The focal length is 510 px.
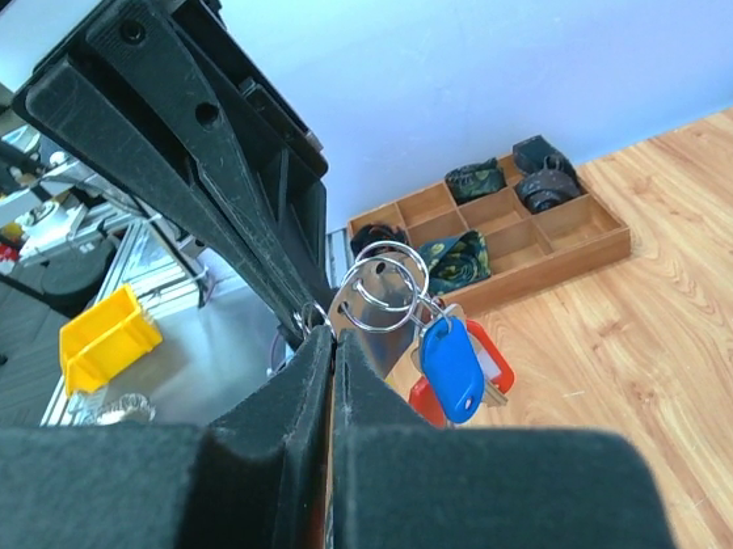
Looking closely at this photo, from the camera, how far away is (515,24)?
0.737 meters

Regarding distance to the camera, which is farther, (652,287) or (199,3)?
(652,287)

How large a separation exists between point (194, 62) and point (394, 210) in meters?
0.696

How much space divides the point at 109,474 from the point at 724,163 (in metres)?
0.867

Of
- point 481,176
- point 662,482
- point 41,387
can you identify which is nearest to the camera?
point 662,482

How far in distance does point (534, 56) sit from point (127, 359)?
821 mm

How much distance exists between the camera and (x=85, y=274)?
1.640m

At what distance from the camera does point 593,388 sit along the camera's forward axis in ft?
1.787

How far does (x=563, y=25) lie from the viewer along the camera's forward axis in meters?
0.744

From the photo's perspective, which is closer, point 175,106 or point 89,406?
point 175,106

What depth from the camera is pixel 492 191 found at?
30.32 inches

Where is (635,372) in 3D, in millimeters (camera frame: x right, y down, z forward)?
(285, 104, 541)

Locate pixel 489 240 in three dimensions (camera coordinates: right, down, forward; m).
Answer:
(0.172, -0.048, 0.717)

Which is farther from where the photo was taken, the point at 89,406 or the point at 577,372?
the point at 89,406

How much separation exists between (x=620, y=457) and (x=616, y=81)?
0.915 m

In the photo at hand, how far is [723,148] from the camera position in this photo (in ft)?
2.400

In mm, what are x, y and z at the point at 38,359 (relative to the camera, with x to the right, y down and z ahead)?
(-1813, 472, 2766)

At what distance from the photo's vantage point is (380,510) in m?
0.030

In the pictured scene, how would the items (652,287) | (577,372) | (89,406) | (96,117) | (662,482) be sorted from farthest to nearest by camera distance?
(89,406) > (652,287) > (577,372) > (662,482) > (96,117)

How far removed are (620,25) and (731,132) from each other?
0.225m

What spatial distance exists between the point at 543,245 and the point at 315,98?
1.310ft

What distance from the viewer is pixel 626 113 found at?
0.838m

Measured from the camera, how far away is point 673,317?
57.1 centimetres
